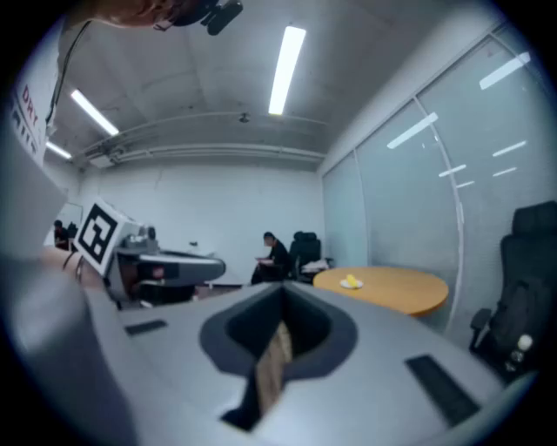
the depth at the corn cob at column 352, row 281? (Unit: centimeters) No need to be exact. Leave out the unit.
76

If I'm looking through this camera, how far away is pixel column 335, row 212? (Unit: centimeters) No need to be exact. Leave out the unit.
230

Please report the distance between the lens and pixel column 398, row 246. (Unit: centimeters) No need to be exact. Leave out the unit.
108

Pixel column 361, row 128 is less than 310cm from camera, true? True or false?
true

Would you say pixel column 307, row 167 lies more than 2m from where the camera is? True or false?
true

